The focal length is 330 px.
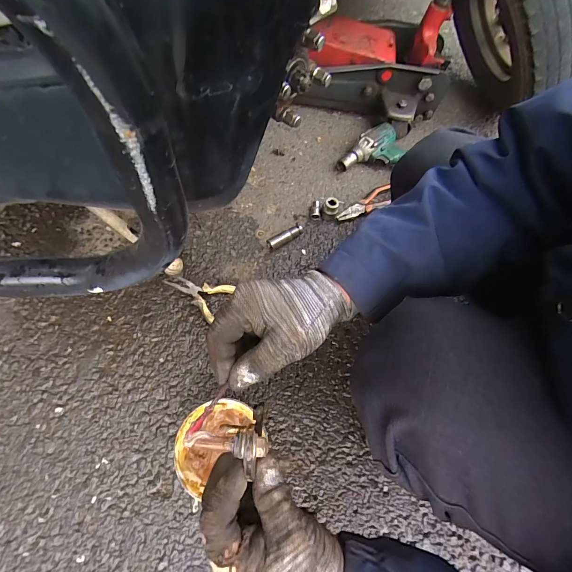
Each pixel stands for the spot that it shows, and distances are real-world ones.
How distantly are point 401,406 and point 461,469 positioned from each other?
0.169ft

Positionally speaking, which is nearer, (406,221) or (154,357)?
(406,221)

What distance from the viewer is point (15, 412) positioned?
0.52m

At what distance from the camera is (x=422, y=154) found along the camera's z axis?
45.3 centimetres

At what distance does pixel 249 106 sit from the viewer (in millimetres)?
190

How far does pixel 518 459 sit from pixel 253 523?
0.19 metres

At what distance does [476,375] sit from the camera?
0.703 feet

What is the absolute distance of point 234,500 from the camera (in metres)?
0.24

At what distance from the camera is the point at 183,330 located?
600 millimetres

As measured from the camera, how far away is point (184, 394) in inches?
21.97

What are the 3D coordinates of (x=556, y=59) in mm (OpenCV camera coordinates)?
(528, -446, 635)

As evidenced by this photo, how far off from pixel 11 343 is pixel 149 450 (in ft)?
1.00

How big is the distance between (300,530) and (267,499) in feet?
0.10

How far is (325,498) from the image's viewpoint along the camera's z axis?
20.65 inches

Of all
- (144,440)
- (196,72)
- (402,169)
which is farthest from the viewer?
(144,440)

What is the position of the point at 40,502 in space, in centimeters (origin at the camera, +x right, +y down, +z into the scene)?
(-35.2, 30.7, 48.2)

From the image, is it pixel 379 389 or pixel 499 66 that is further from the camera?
pixel 499 66

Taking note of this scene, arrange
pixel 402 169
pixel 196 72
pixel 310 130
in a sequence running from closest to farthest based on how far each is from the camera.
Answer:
pixel 196 72 < pixel 402 169 < pixel 310 130

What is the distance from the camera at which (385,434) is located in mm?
234

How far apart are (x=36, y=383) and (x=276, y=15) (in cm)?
63.0

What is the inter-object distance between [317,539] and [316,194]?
657 mm

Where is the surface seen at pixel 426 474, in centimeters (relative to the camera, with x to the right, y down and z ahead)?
(9.3, 12.5, 23.3)

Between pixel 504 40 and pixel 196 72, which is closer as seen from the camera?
pixel 196 72
